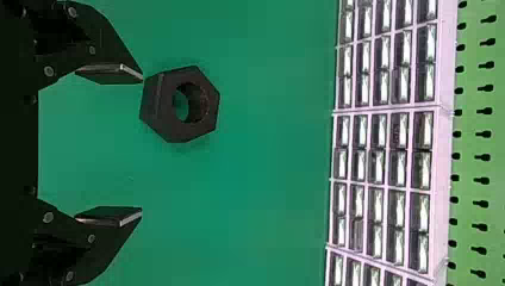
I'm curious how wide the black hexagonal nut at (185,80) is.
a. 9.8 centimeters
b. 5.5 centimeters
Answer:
a
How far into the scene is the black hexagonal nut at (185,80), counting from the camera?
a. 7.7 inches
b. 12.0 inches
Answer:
b
